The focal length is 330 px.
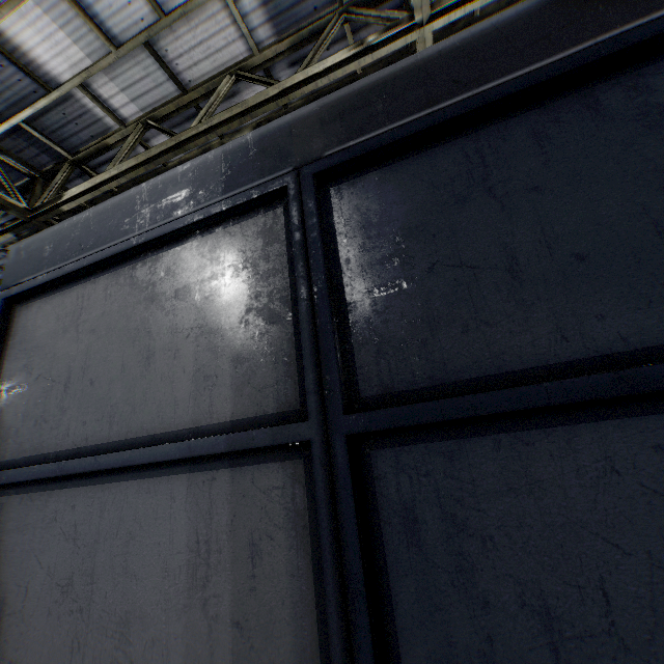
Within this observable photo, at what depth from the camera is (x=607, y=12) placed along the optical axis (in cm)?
110

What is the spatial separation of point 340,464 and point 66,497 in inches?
50.0

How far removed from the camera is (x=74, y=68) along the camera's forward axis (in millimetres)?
5219

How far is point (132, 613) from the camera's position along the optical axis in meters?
1.16

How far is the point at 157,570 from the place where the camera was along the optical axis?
1.17m

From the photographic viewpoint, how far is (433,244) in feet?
3.76

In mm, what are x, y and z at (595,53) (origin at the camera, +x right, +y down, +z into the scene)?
(849, -899, 1071)

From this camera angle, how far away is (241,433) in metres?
1.14

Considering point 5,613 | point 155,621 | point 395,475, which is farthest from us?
point 5,613

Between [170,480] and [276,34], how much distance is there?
6.44m

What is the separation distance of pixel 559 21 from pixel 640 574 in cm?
167

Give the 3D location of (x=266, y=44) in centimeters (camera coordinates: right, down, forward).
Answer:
(-103, -452, 521)

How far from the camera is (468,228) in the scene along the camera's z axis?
1.12 m

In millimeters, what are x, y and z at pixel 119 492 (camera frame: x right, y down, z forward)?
(-846, 639, 1324)

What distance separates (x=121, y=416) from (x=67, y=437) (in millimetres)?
330

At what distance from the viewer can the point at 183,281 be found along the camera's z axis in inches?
60.5

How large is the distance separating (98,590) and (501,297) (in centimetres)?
176

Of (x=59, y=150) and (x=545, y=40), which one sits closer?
(x=545, y=40)

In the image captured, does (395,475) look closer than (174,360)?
Yes

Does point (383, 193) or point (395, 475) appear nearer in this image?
point (395, 475)

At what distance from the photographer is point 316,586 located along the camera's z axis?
0.97 meters

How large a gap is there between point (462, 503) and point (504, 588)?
0.66 feet

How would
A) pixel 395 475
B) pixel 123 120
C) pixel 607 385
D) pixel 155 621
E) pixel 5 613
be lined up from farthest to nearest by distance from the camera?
pixel 123 120
pixel 5 613
pixel 155 621
pixel 395 475
pixel 607 385
